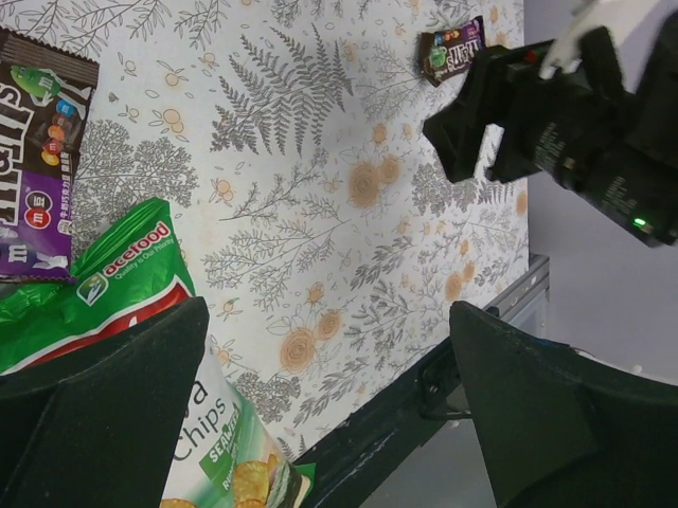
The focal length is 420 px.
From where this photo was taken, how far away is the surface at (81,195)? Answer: The surface at (81,195) sits about 0.251m away.
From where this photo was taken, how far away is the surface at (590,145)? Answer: The surface at (590,145) sits about 0.246m away.
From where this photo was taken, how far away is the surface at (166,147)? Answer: The surface at (166,147) sits about 0.281m away.
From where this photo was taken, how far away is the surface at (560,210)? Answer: The surface at (560,210) sits about 0.699m away.
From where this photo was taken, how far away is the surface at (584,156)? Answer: The surface at (584,156) sits about 0.249m away.
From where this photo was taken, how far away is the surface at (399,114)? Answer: The surface at (399,114) sits about 0.436m away.
